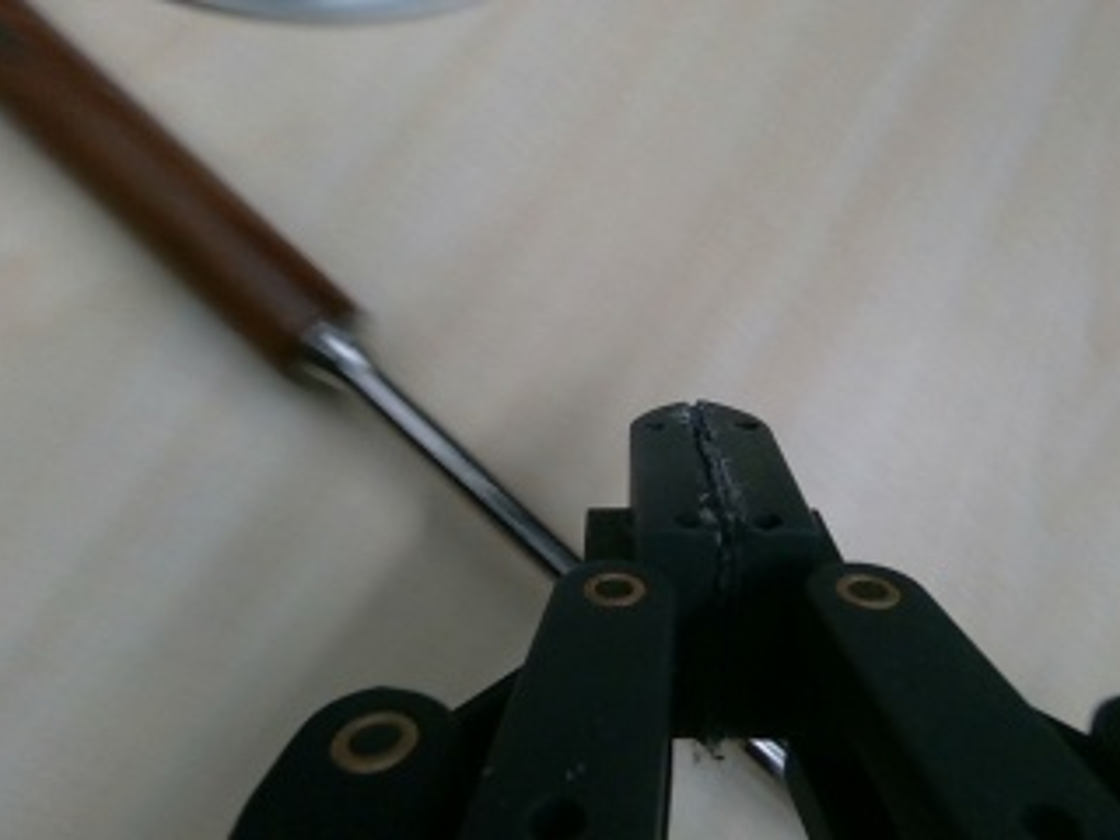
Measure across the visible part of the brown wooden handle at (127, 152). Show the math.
Physical size ≈ 1.6 cm
Endpoints: (96, 187), (155, 122)
Size in the image = sqrt((155 - 96)^2 + (187 - 122)^2) = 88 px
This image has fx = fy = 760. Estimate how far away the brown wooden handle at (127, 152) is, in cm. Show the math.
Distance from the camera = focal length * physical size / size in the image = 760 * 1.6 / 88 = 13.8 cm
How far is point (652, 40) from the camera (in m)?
0.172
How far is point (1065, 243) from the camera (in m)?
0.181
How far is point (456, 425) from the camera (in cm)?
13.9
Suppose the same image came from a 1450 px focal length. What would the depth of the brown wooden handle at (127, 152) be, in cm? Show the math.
Distance from the camera = focal length * physical size / size in the image = 1450 * 1.6 / 88 = 26.4 cm
